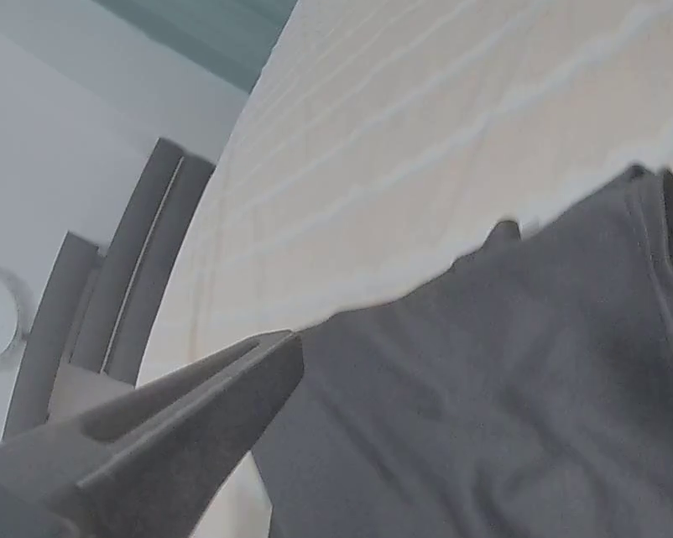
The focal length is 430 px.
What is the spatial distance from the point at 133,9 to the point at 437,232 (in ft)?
8.52

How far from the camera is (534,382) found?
161 mm

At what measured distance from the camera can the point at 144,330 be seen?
2.21 m

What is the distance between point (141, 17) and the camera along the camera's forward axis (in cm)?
218.0

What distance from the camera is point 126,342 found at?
2182 mm

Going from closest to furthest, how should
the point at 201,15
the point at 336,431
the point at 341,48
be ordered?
the point at 336,431, the point at 341,48, the point at 201,15

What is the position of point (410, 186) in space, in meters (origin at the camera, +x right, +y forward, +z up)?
(0.050, 0.298, 0.055)

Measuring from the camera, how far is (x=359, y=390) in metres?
0.26

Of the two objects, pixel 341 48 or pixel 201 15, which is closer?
pixel 341 48

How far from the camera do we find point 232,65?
2.44m

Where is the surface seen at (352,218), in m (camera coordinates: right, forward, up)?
(0.013, 0.357, 0.039)

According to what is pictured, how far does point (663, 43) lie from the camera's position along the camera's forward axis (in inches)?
5.66

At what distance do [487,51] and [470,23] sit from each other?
5.4cm

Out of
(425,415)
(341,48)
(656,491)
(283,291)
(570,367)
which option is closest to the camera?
(656,491)

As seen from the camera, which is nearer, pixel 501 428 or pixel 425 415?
pixel 501 428

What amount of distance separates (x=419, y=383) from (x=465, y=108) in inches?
6.91

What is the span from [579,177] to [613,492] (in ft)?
0.43

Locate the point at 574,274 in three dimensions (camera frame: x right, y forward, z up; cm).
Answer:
(8.8, 15.1, -0.6)

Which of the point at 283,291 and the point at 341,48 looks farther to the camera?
the point at 341,48

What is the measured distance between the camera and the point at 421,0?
400 mm

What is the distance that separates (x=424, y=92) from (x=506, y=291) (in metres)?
0.21

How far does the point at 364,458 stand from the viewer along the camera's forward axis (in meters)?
0.24
